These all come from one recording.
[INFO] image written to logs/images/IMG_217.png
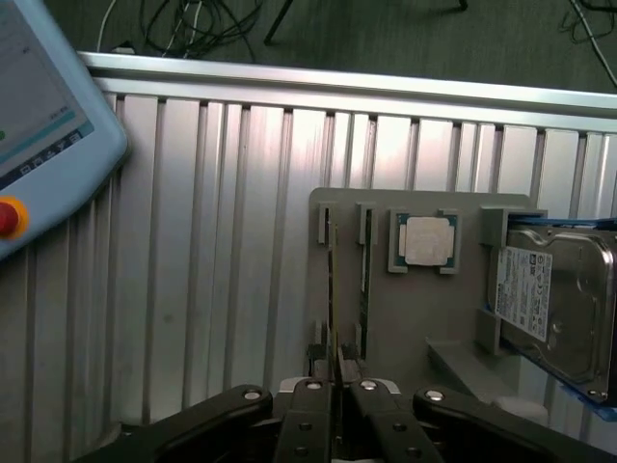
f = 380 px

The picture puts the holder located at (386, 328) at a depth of 0.36 metres.
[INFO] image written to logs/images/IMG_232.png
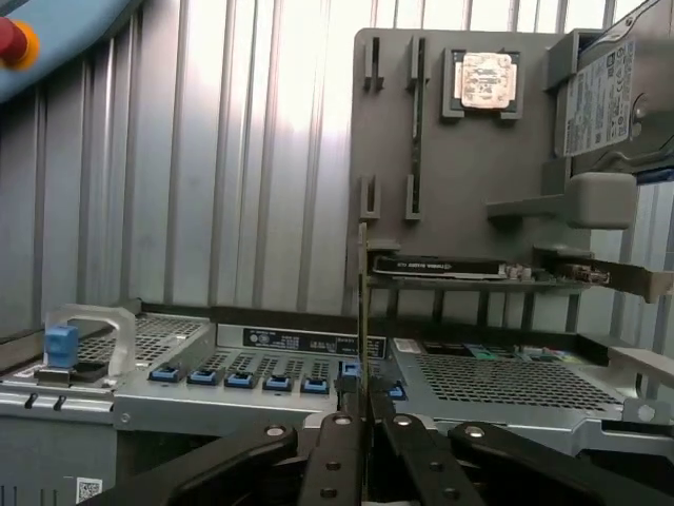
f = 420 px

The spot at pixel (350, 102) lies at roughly 0.35 metres from the camera.
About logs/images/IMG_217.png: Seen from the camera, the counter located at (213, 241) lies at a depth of 0.36 metres.
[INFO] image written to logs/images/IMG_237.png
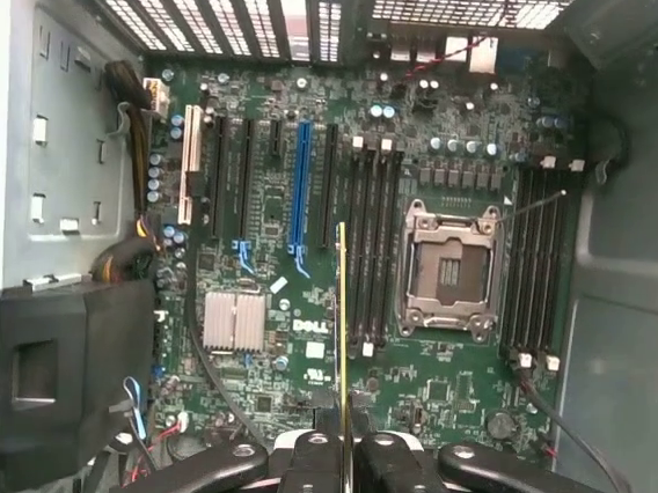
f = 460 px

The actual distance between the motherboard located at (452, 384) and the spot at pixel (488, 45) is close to 0.25 metres.
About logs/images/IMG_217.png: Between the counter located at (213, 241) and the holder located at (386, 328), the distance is 0.18 metres.
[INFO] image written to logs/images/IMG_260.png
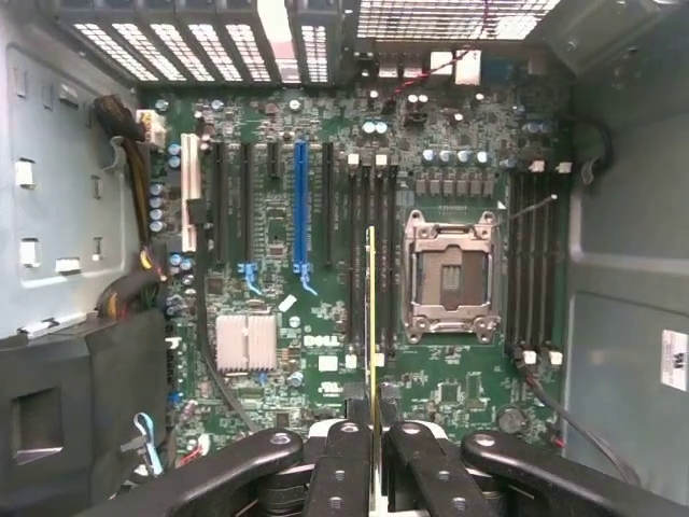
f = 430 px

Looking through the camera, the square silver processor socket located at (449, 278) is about 0.33 metres away.
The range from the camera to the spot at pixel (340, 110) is 0.32 metres.
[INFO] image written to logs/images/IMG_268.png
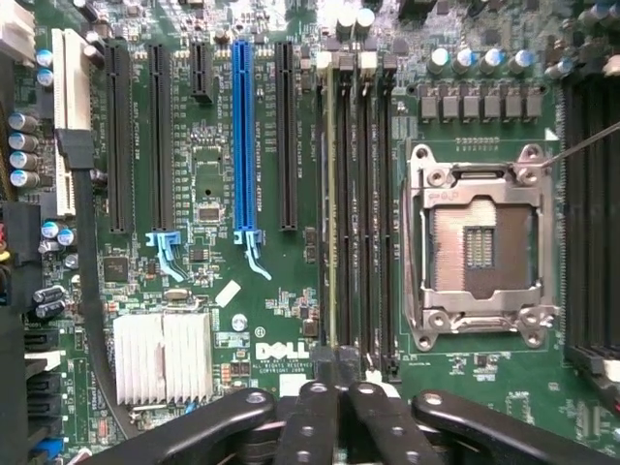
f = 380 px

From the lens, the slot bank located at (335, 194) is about 0.19 metres away.
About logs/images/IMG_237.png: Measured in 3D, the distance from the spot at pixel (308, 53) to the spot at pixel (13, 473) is 0.31 metres.
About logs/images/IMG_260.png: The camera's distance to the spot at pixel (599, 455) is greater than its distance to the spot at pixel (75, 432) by 0.08 metres.
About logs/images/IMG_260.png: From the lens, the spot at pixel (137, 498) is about 0.08 metres away.
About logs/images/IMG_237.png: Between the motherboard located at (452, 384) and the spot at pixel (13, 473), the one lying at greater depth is the motherboard located at (452, 384).
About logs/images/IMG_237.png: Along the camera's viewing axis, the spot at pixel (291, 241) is 0.34 metres out.
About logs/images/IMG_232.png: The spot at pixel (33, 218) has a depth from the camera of 0.35 metres.
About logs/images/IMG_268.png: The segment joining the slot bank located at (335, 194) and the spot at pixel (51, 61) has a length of 0.15 metres.
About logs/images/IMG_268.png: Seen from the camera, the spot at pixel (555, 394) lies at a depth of 0.20 metres.
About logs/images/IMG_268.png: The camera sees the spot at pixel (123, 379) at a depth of 0.18 metres.
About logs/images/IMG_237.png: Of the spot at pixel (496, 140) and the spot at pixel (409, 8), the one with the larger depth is the spot at pixel (496, 140).
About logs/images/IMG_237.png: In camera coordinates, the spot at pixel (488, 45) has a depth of 0.32 metres.
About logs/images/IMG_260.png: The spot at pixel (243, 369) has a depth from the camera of 0.33 metres.
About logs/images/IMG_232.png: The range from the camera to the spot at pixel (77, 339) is 0.21 metres.
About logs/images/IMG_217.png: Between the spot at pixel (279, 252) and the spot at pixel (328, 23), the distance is 1.01 metres.
